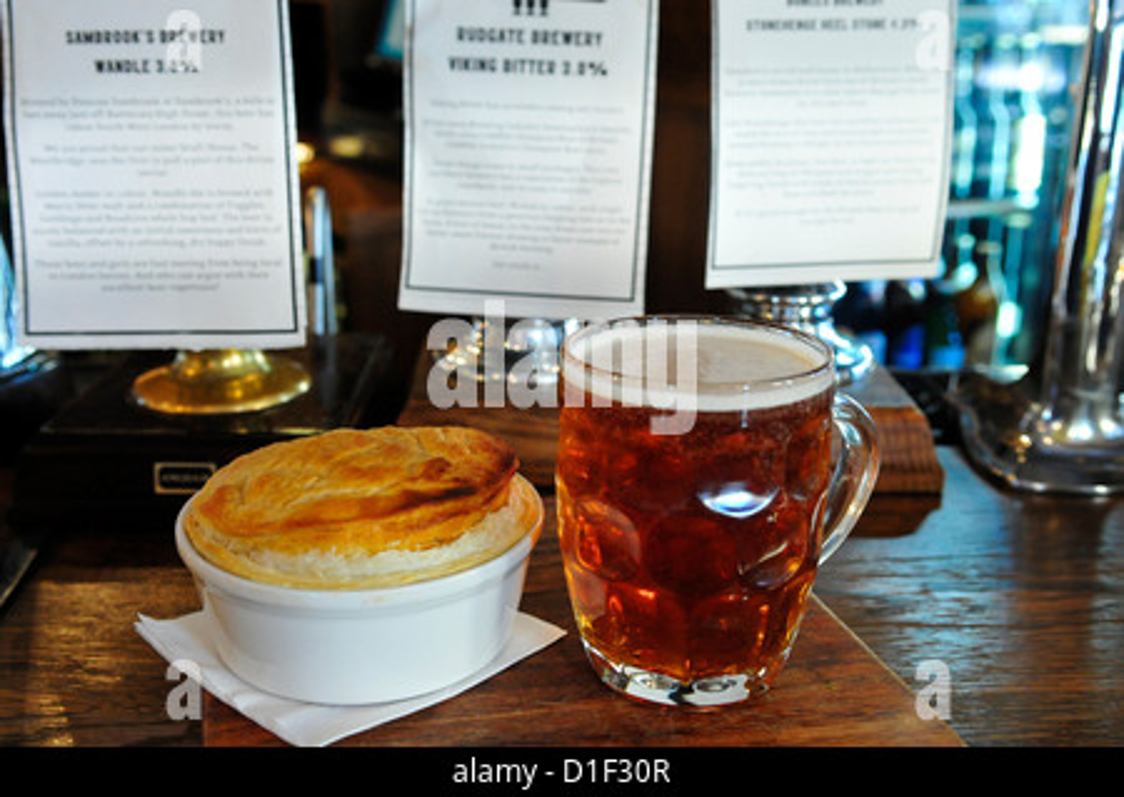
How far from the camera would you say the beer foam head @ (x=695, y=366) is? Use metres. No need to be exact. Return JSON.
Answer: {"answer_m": 0.62}
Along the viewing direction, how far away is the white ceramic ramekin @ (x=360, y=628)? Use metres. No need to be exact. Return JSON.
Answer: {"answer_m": 0.57}
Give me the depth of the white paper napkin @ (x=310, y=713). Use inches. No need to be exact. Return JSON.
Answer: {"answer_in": 23}
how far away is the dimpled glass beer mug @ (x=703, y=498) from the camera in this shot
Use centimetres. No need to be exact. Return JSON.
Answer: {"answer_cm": 57}
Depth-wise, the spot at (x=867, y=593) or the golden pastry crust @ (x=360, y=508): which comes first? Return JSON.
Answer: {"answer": "golden pastry crust @ (x=360, y=508)"}
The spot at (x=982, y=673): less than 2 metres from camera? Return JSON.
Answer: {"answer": true}
